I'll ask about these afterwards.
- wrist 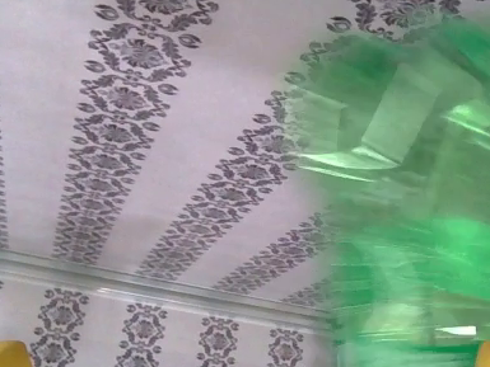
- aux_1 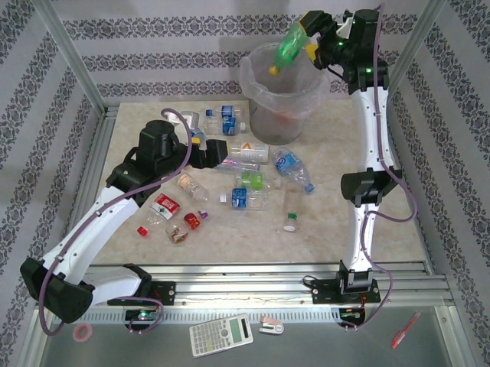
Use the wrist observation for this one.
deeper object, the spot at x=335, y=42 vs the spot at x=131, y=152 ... spot at x=131, y=152
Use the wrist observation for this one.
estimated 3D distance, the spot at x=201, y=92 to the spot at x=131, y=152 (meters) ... 0.126
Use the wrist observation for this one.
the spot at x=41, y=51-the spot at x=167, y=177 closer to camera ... spot at x=41, y=51
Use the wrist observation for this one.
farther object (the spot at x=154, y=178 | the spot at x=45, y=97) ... spot at x=154, y=178
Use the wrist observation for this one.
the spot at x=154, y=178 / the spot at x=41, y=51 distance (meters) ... 0.196
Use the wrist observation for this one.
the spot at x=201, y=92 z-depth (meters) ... 0.384
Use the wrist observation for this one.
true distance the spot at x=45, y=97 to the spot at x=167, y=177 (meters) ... 0.152
